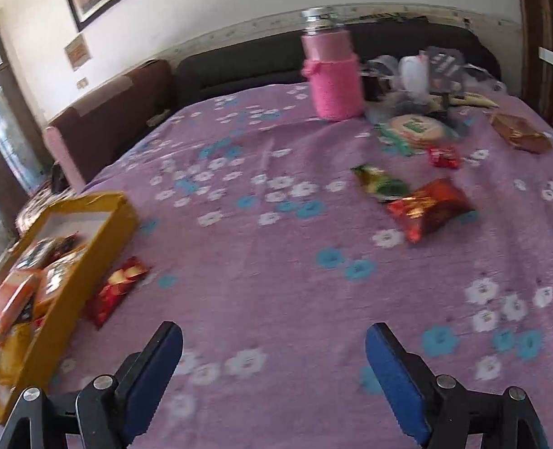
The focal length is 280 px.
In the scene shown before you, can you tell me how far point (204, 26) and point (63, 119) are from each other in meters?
1.060

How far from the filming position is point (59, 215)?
38.2 centimetres

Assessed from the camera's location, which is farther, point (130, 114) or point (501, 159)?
point (130, 114)

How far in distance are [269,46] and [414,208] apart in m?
1.497

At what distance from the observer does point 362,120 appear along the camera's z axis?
399mm

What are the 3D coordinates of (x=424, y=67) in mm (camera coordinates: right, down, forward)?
(263, -290, 392)

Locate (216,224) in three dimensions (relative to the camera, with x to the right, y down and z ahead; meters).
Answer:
(-0.063, 0.000, 0.291)

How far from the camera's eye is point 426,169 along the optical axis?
0.906 ft

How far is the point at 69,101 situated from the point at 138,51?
1.163m

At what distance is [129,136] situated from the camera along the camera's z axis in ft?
4.681

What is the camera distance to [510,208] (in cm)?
20.2

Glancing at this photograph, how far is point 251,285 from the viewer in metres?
0.221

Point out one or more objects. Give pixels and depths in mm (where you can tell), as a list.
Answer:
- white cup (414,71): 411 mm
- tray (92,257): 252 mm
- pink knit-covered flask (332,75): 364 mm
- green-and-white round pack (414,127): 329 mm
- green-gold candy (381,183): 237 mm
- brown pack (519,131)

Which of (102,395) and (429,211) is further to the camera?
(429,211)

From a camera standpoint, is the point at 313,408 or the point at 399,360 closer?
the point at 399,360

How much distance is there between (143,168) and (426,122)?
44.6 cm

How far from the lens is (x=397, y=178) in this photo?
10.80 inches

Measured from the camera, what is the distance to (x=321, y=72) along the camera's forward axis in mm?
367
